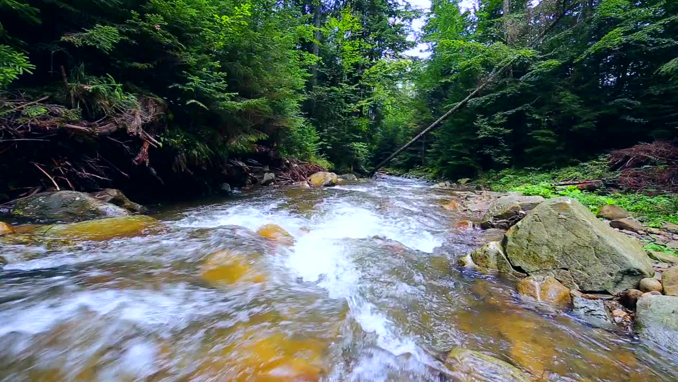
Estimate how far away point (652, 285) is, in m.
2.861
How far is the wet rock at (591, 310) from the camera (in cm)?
282.0
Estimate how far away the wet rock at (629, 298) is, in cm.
280.3
